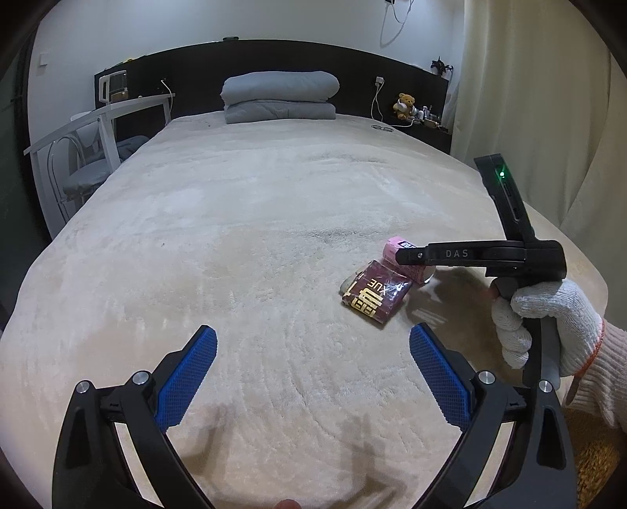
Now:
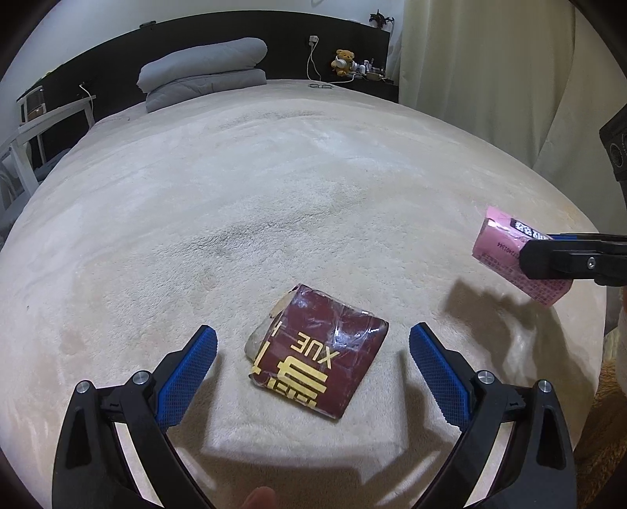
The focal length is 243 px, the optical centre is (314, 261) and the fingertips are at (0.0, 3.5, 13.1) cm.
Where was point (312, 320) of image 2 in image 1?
[378, 274]
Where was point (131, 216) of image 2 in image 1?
[258, 208]
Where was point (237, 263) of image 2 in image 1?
[335, 249]
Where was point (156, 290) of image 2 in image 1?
[288, 252]
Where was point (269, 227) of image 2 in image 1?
[354, 234]
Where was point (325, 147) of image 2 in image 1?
[387, 191]
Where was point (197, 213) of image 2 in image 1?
[313, 217]
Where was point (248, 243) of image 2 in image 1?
[342, 240]
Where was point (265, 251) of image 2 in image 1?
[351, 246]
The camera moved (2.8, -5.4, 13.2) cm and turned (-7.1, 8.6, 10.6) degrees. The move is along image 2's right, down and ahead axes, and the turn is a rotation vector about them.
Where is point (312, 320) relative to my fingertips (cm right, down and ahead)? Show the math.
Match in image 1: (378, 274)
Lens distortion: small
Without the rotation = (378, 274) rotated by (7.1, -8.6, -10.6) degrees = (339, 236)
Parallax in y = 236 - 320 = -84 px
Pixels from centre = 236 - 261 = -25 px
Depth = (focal length * move down - pixels from centre * move ahead) / parallax = (243 * (-5.4) - (-25) * 13.2) / (-84) = (-1312.2 - (-330)) / (-84) = -982.2 / (-84) = 11.7 cm
Right of the camera = (x - centre x) * depth / focal length = (312 - 314) * 11.7 / 243 = -0.1 cm
Down from the camera = (y - centre y) * depth / focal length = (320 - 261) * 11.7 / 243 = 2.8 cm
Offset = (right, down, depth) - fingertips = (-0.1, 2.8, 11.7) - (0.0, 3.5, 13.1) = (-0.1, -0.7, -1.4) cm
Would the fingertips close on that exact spot? yes
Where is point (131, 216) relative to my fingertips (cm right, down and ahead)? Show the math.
Match in image 1: (258, 208)
Lens distortion: too large to triangulate
Depth by eye: about 18.6 cm
Right of the camera: about -18.1 cm
Down from the camera: about -4.4 cm
Offset = (right, down, depth) - fingertips = (-18.1, -4.4, 18.6) - (0.0, 3.5, 13.1) = (-18.1, -7.9, 5.5) cm
Would the fingertips close on that exact spot? no
